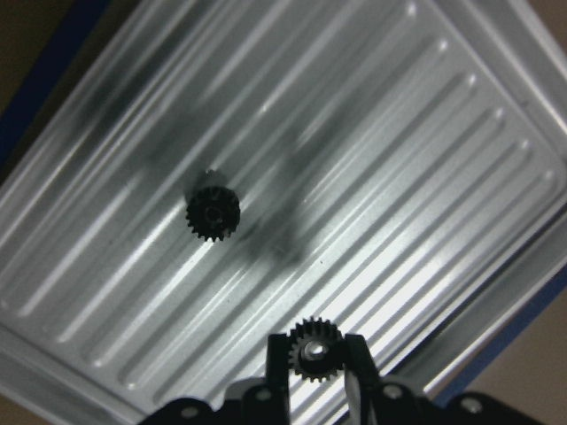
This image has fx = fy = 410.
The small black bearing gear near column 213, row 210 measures 2 centimeters across.
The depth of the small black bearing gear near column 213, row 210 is 17 centimeters.
